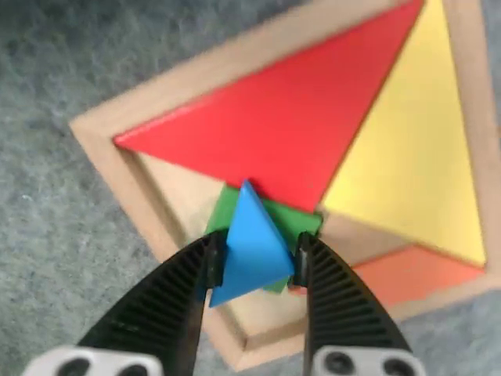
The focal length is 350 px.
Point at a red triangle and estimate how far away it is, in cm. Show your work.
Location: (279, 128)
Edge pixels: (266, 67), (323, 191)
Size in pixels = sqrt((323 - 266)^2 + (191 - 67)^2) = 136 px
True size: about 4.5 cm
Distance from the camera = focal length * true size / size in pixels = 350 * 4.5 / 136 = 11.6 cm
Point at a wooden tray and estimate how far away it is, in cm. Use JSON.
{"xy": [167, 200], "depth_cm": 12.8}
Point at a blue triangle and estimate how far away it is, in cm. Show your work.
Location: (258, 258)
Edge pixels: (227, 243), (291, 260)
Size in pixels = sqrt((291 - 227)^2 + (260 - 243)^2) = 66 px
True size: about 2.1 cm
Distance from the camera = focal length * true size / size in pixels = 350 * 2.1 / 66 = 11.1 cm
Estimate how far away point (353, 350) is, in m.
0.074
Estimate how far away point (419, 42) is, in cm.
10.4
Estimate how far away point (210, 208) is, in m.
0.131
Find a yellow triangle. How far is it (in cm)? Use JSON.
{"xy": [404, 180], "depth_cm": 12.3}
